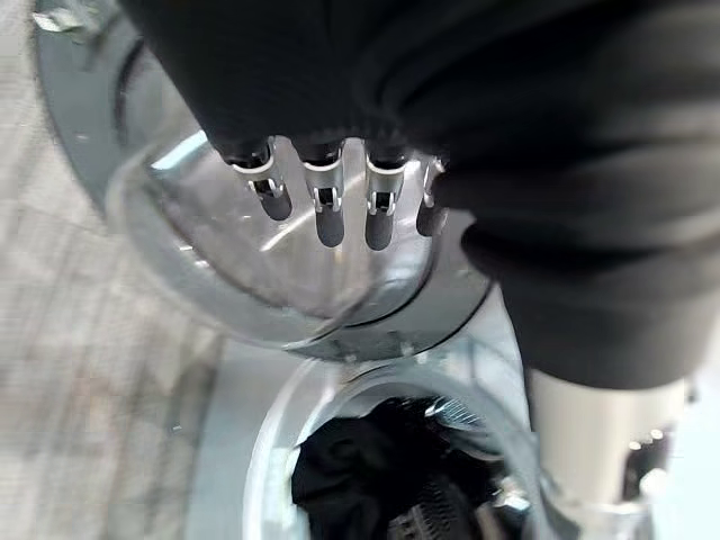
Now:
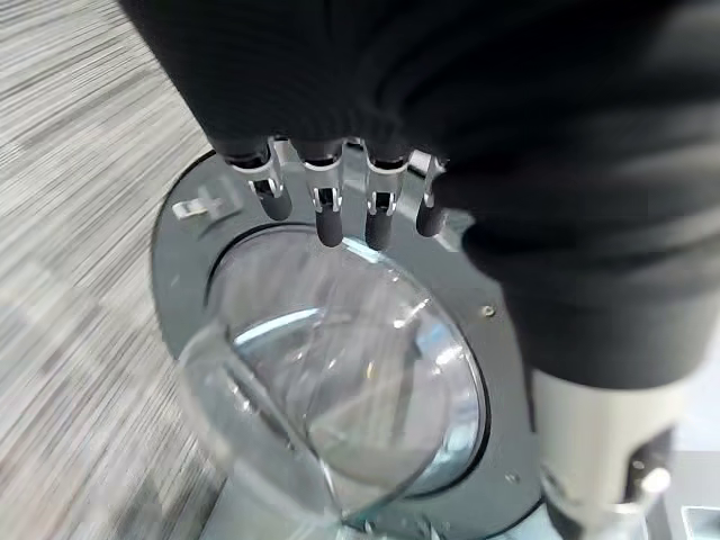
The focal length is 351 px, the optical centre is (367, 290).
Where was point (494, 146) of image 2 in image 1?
on the gripper
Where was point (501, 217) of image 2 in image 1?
on the gripper
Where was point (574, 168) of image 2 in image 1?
on the gripper
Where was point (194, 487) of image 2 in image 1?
[191, 367]
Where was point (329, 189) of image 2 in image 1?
on the gripper
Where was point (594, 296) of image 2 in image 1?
on the gripper
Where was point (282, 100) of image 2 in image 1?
on the gripper
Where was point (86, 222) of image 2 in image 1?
out of view
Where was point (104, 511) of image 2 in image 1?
[108, 398]
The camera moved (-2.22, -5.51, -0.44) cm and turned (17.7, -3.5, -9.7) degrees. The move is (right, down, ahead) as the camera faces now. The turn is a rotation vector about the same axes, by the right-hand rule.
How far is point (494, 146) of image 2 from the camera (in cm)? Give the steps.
Match in image 1: it moves with the camera, so can't triangulate
Estimated depth ≈ 5.5 cm
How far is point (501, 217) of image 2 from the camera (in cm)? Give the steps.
Match in image 1: it moves with the camera, so can't triangulate
Estimated depth ≈ 6.1 cm
